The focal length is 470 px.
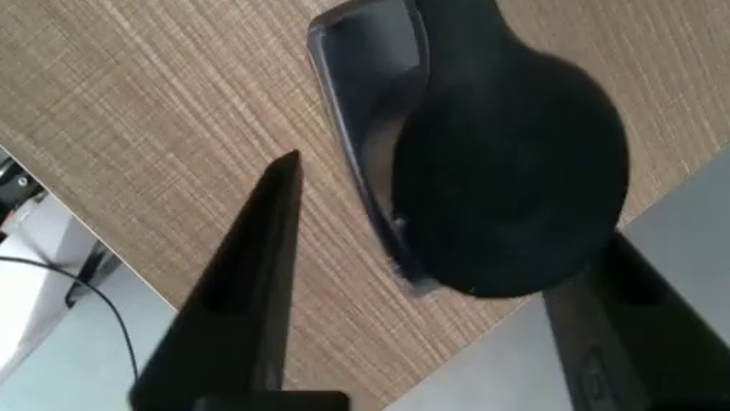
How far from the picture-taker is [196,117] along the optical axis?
18.1 cm

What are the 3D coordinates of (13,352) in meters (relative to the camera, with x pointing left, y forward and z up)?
(0.550, 0.742, -0.230)

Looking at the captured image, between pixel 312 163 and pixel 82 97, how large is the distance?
0.088 m

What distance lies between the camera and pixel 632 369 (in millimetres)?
73

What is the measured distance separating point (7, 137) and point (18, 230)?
0.676m

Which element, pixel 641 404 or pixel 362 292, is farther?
pixel 362 292

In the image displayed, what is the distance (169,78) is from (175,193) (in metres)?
0.045

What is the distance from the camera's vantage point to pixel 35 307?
0.734m

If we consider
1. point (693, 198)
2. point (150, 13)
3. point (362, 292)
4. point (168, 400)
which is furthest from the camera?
point (693, 198)

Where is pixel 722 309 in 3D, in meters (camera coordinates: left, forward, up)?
(-0.896, 1.181, -0.260)

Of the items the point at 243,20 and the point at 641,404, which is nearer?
the point at 641,404

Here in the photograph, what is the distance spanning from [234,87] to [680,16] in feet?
0.636

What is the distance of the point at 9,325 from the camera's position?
0.730m

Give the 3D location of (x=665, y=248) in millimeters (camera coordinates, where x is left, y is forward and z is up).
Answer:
(-701, 1094, -100)

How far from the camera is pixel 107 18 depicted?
16.5 centimetres

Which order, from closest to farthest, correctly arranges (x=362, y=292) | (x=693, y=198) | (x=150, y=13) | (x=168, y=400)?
1. (x=168, y=400)
2. (x=150, y=13)
3. (x=362, y=292)
4. (x=693, y=198)

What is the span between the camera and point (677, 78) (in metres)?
0.213

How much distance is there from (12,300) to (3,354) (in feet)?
0.301

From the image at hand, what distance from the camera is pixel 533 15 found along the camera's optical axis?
191mm

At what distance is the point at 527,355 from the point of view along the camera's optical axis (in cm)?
116.3

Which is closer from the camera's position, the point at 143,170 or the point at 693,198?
the point at 143,170

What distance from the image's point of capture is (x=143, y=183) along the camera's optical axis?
0.185m

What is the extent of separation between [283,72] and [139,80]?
0.053 m
